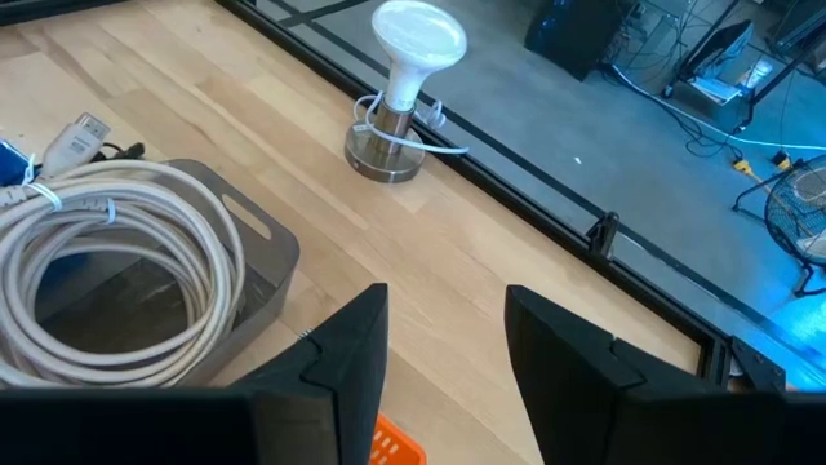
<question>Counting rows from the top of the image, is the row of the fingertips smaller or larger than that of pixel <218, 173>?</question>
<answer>The row number is larger for the fingertips.</answer>
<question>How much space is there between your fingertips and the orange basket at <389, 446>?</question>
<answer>Around 20.9 cm to the orange basket at <389, 446>.</answer>
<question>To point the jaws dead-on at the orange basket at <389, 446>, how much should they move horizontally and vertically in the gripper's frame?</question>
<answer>Go 2.5 cm left and 17.4 cm down.</answer>
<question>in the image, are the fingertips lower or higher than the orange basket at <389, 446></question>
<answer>In the image, the fingertips appear higher than the orange basket at <389, 446>.</answer>
